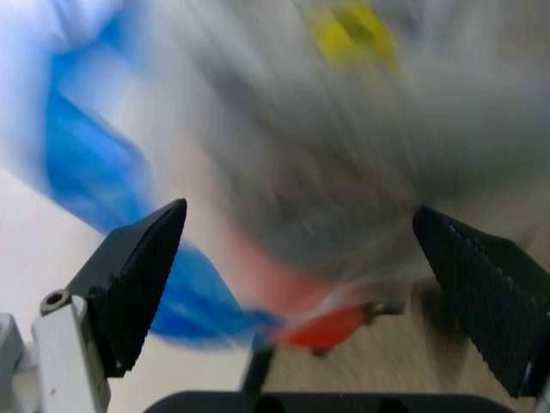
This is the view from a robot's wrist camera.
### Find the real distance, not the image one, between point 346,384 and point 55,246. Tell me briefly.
Measured point to point, point 346,384 and point 55,246 are 42.3 cm apart.

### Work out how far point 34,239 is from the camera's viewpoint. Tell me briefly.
The camera sees point 34,239 at a depth of 33.1 cm.

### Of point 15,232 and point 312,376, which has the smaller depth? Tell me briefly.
Comparing point 15,232 with point 312,376, the nearer to the camera is point 15,232.

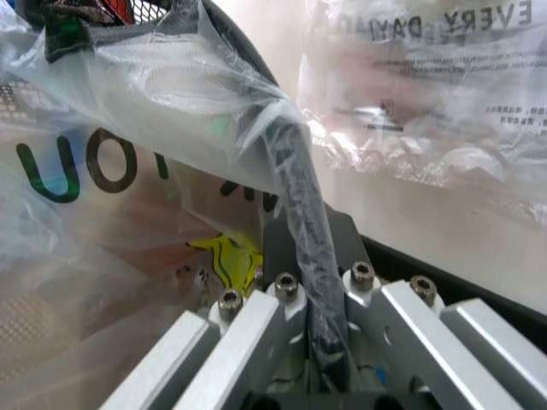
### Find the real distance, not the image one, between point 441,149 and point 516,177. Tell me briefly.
Measured point to point, point 441,149 and point 516,177 are 6.2 cm apart.

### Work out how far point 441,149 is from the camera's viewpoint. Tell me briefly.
The camera sees point 441,149 at a depth of 27.5 cm.

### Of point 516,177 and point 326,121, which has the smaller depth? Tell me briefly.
Comparing point 516,177 with point 326,121, the nearer to the camera is point 516,177.

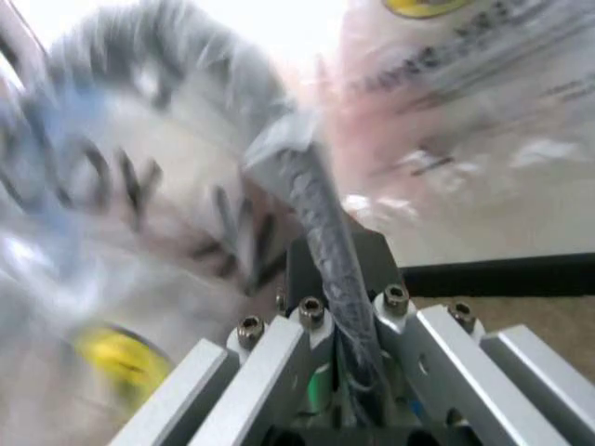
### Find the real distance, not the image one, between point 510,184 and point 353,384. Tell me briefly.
Measured point to point, point 510,184 and point 353,384 are 25.3 cm apart.

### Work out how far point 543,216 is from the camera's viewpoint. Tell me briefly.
The camera sees point 543,216 at a depth of 35.3 cm.

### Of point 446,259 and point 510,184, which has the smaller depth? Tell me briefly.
Comparing point 446,259 with point 510,184, the nearer to the camera is point 510,184.

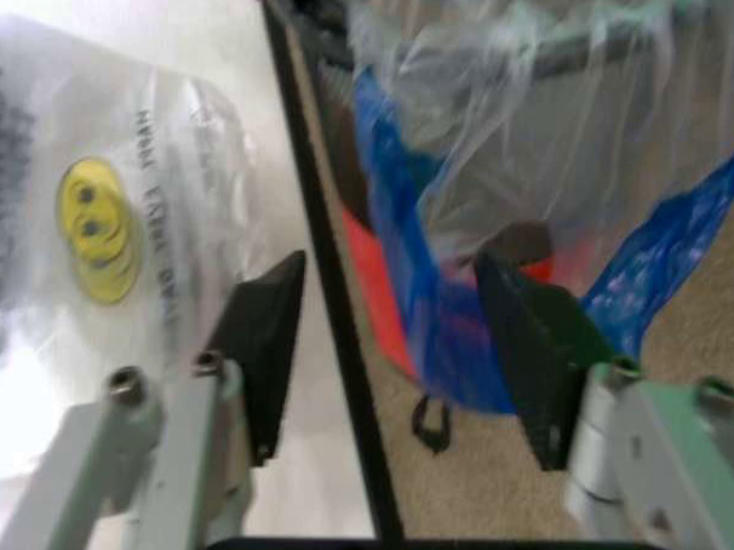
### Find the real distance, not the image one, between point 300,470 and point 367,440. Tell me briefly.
Measured point to point, point 300,470 and point 367,440 are 11.5 cm apart.

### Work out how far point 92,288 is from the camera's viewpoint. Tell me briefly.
The camera sees point 92,288 at a depth of 35.1 cm.

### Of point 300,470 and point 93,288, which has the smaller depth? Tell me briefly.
Comparing point 300,470 with point 93,288, the nearer to the camera is point 93,288.

